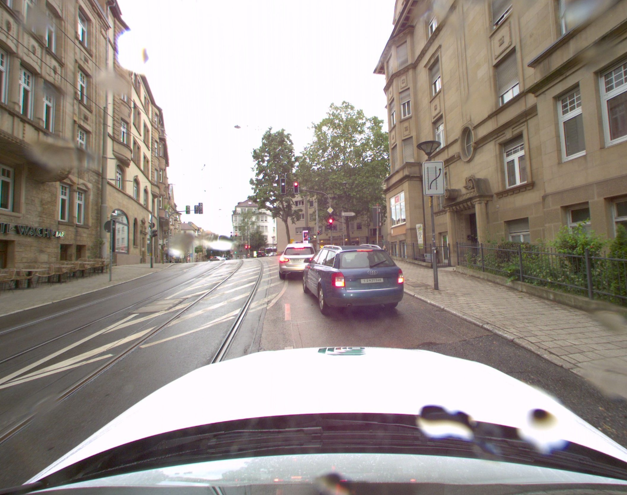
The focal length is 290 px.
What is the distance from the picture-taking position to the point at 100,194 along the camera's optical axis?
19334 millimetres

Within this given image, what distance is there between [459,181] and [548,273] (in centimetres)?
854

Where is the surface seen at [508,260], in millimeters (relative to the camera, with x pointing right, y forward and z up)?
(6026, 8350, -412)

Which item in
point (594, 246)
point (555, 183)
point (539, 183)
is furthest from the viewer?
point (539, 183)

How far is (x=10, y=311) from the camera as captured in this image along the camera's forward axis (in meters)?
8.59

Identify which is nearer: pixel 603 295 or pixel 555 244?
pixel 603 295

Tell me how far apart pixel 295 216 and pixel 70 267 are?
132 feet

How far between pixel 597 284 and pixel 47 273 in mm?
18619

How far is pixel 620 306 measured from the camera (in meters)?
4.52

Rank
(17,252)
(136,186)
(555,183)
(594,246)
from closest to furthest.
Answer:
(594,246), (555,183), (17,252), (136,186)

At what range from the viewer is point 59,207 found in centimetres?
1609

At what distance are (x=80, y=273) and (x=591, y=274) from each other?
2193 centimetres

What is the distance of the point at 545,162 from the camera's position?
7.92m

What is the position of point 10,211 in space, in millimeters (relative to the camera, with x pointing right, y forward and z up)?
(-12498, 13115, 1518)

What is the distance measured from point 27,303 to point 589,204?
1608cm

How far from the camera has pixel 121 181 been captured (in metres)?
23.9

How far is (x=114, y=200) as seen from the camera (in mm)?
22050

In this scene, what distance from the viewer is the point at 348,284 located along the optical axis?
554 cm

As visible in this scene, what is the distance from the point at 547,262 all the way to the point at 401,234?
12385 mm

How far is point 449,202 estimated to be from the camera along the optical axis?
1404cm

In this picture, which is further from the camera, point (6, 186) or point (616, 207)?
point (6, 186)

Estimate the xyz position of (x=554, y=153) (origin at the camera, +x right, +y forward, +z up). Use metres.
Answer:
(7.01, 7.66, 2.67)

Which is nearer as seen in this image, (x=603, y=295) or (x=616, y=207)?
(x=603, y=295)
